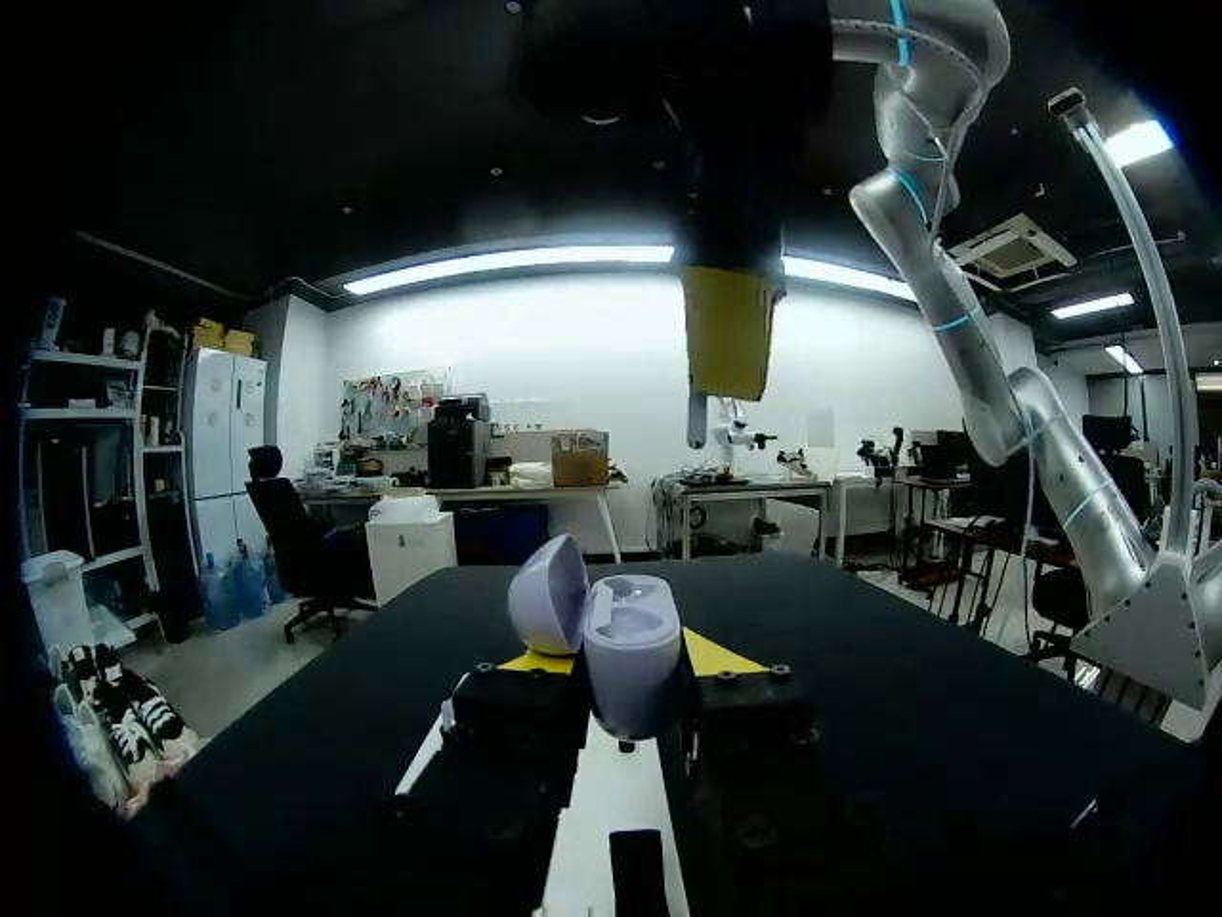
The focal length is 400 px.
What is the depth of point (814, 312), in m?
3.19
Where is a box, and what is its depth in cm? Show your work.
Pixel: (579, 449)
Edges: (580, 430), (580, 486)
Apparent span = 486 - 430 = 56 px
Real span ≈ 34.5 cm
Depth = focal length × real span / apparent span = 400 × 34.5 / 56 = 246.4 cm
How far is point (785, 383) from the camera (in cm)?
316.3
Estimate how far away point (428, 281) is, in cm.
293.3
